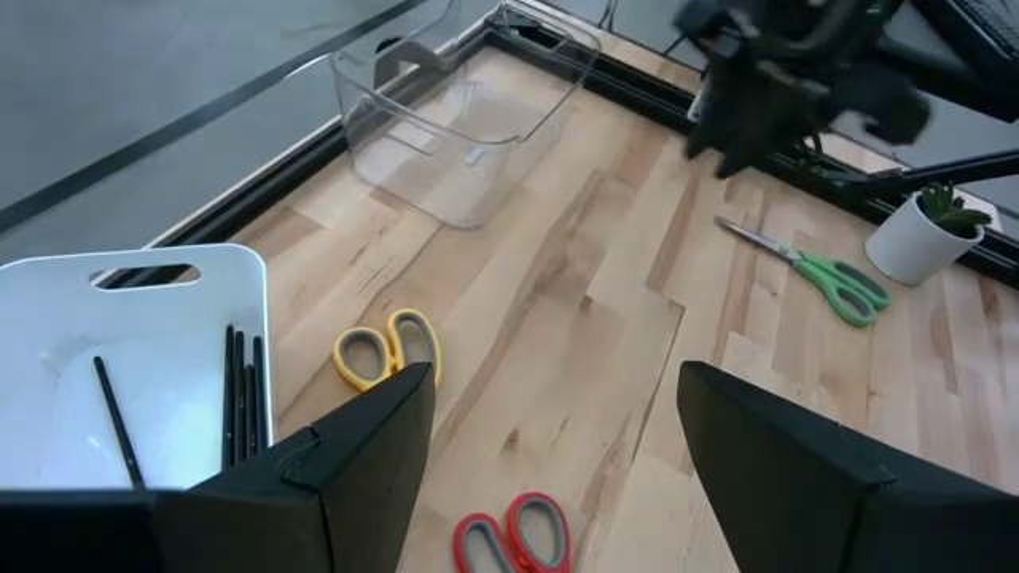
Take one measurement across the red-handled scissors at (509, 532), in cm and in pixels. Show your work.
Physical span ≈ 7.3 cm
Edges: (454, 532), (569, 532)
Apparent span = 569 - 454 = 115 px
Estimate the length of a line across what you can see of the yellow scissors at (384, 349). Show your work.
Physical span ≈ 7.6 cm
Edges: (333, 352), (439, 347)
Apparent span = sqrt((439 - 333)^2 + (352 - 347)^2) = 106 px
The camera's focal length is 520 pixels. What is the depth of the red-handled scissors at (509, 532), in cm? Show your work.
Distance = focal length * physical span / apparent span = 520 * 7.3 / 115 = 33.0 cm
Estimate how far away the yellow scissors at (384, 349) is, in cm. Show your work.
Distance = focal length * physical span / apparent span = 520 * 7.6 / 106 = 37.3 cm
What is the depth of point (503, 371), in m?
0.395
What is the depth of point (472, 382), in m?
0.383
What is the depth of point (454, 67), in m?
0.622
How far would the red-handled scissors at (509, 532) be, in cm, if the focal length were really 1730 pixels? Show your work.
Distance = focal length * physical span / apparent span = 1730 * 7.3 / 115 = 109.8 cm
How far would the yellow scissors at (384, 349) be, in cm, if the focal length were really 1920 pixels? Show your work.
Distance = focal length * physical span / apparent span = 1920 * 7.6 / 106 = 137.7 cm
